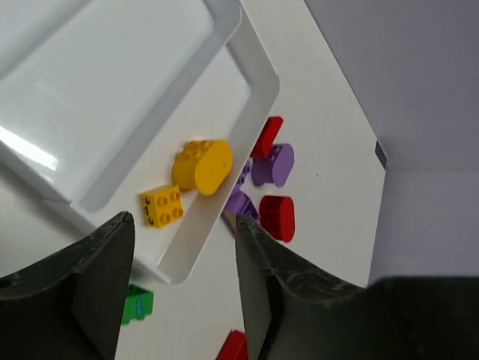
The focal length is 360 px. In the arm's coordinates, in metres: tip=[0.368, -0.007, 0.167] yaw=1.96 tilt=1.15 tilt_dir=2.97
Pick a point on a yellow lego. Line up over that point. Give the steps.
Yellow lego: pixel (201, 166)
Going straight down, the gripper lands at: (21, 204)
Offset right in the picture ≈ 0.152 m
Offset up in the picture ≈ 0.030 m
Picture right, in the arm's axes = (cos(yaw), sin(yaw)) = (cos(1.96), sin(1.96)) = (-0.379, 0.925)
Picture up, in the arm's axes = (-sin(yaw), cos(yaw)) = (-0.925, -0.379)
Move = offset right × picture right + offset up × picture up = 0.152 × (-0.379, 0.925) + 0.030 × (-0.925, -0.379) = (-0.085, 0.129) m
Goal = tip + move = (0.368, -0.007) + (-0.085, 0.129) = (0.283, 0.122) m
Distance to move = √((-0.085)² + 0.129²) = 0.154 m
Lined up to begin with (within 0.02 m)? 0.154 ≥ 0.02, so no
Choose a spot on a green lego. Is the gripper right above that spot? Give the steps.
Green lego: pixel (139, 303)
Going straight down, the gripper lands at: (21, 204)
Offset right in the picture ≈ 0.083 m
Offset up in the picture ≈ -0.084 m
Picture right, in the arm's axes = (cos(yaw), sin(yaw)) = (cos(1.96), sin(1.96)) = (-0.379, 0.925)
Picture up, in the arm's axes = (-sin(yaw), cos(yaw)) = (-0.925, -0.379)
Move = offset right × picture right + offset up × picture up = 0.083 × (-0.379, 0.925) + (-0.084) × (-0.925, -0.379) = (0.046, 0.109) m
Goal = tip + move = (0.368, -0.007) + (0.046, 0.109) = (0.414, 0.102) m
Distance to move = √(0.046² + 0.109²) = 0.118 m
Lined up (within 0.02 m)? 0.118 ≥ 0.02, so no
